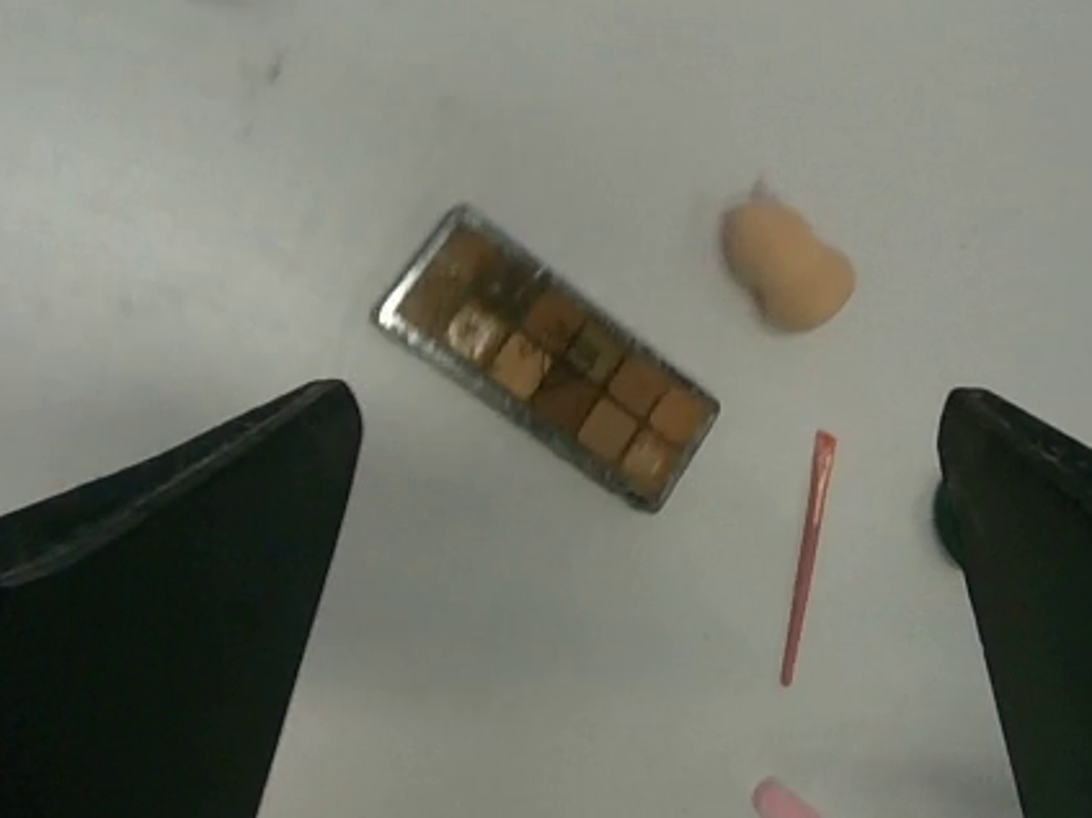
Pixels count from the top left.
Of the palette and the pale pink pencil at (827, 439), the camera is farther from the pale pink pencil.
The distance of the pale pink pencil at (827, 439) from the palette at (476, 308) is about 16 cm.
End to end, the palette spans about 13 cm.
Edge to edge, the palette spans 5 cm.
